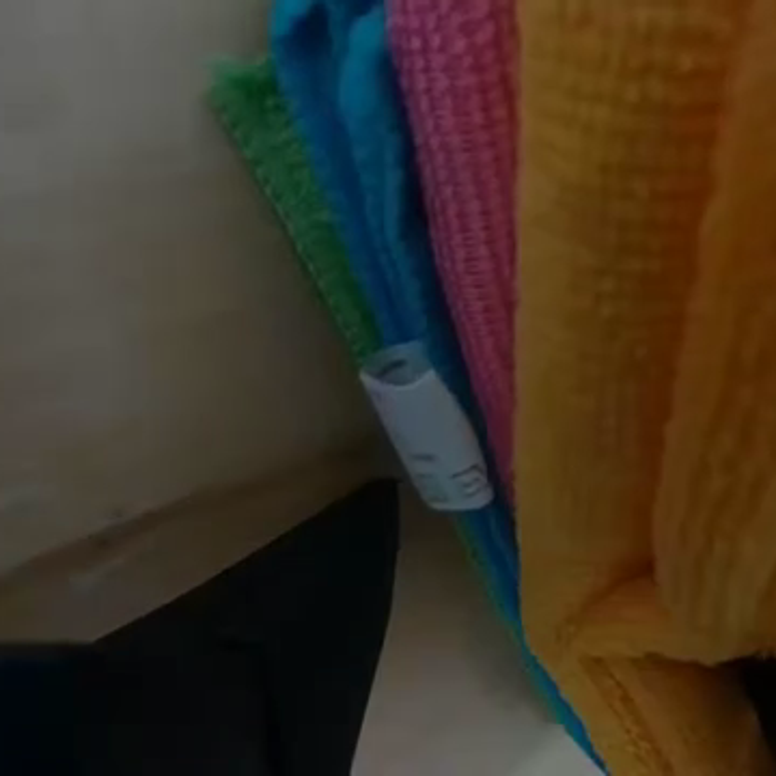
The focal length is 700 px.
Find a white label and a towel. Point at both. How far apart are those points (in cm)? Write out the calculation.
White label: at (423, 417), depth ≈ 8.7 cm
Towel: at (330, 54), depth ≈ 7.9 cm
Difference in the image plane ≈ 4.3 cm
Depth difference = 8.7 - 7.9 = 0.8 cm
Distance = √(difference in the image plane² + depth difference²) = √(4.3² + 0.8²) = 4.4 cm
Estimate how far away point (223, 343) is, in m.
0.086
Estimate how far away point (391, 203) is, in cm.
8.0
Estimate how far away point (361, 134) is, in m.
0.078
